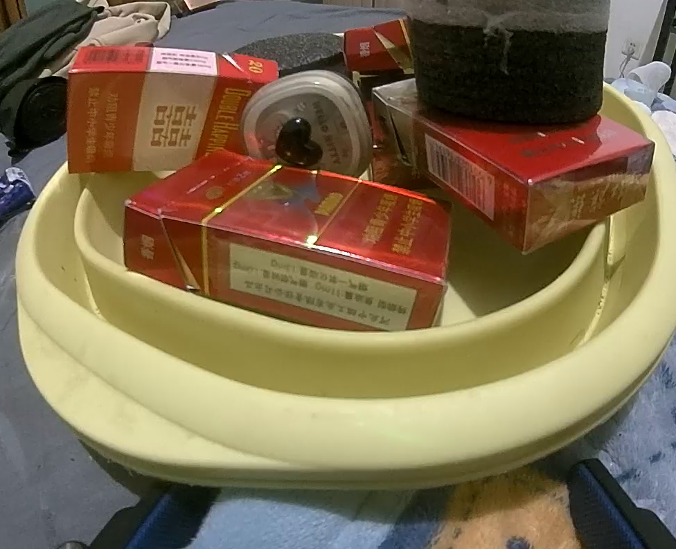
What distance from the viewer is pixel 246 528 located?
0.080m

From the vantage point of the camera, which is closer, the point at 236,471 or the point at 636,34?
the point at 236,471

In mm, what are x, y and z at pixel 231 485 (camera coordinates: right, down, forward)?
(-23, 42, 77)

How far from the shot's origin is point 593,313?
11.2 cm

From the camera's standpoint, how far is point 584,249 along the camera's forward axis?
4.03 inches

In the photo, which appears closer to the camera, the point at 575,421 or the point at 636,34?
the point at 575,421

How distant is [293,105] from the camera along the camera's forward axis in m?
0.120

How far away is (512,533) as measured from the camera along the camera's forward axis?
0.079 meters

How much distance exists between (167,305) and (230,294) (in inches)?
0.64

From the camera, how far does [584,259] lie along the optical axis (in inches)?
3.94

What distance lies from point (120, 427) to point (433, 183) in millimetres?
111

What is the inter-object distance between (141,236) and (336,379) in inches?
2.54

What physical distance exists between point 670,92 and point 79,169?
2.074 metres

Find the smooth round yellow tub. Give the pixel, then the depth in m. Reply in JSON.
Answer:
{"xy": [360, 433], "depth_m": 0.069}

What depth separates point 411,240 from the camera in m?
0.105

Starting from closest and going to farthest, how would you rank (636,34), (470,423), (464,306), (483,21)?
1. (470,423)
2. (483,21)
3. (464,306)
4. (636,34)

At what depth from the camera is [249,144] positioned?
0.426 feet

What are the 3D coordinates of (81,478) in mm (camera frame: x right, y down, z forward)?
(-80, 57, 101)

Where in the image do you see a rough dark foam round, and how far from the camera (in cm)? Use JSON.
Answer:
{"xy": [510, 46], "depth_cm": 9.5}
